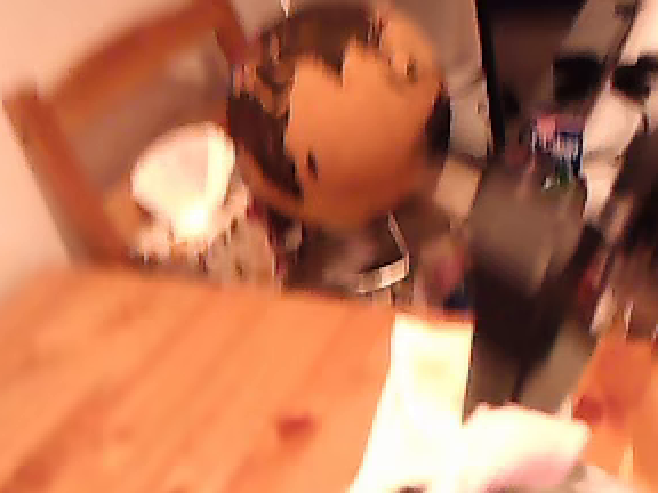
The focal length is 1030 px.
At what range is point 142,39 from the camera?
1.19m

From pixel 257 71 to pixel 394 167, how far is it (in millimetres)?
171

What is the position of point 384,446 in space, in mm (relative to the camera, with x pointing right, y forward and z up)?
(41, 754, -148)

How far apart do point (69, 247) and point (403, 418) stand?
1.730ft

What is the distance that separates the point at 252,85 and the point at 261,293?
0.24 meters

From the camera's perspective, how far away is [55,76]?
110.9cm

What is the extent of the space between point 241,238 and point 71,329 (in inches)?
8.87

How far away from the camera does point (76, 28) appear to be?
112.6 centimetres

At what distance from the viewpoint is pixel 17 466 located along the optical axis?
2.781ft

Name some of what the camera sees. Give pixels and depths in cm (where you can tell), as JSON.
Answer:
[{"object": "globe", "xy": [346, 128], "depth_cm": 105.5}, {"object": "tea towel", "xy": [496, 455]}]

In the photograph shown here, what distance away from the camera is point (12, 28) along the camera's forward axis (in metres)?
1.06

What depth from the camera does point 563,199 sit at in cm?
23.4

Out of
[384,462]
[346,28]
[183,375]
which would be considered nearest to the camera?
[384,462]

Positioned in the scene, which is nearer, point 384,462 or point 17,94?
point 384,462

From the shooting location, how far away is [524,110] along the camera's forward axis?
146.8cm

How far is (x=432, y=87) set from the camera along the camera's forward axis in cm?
109.4

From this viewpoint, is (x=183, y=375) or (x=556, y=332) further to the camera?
(x=183, y=375)

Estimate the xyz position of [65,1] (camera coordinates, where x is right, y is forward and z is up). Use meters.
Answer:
(-0.268, 1.109, 0.251)
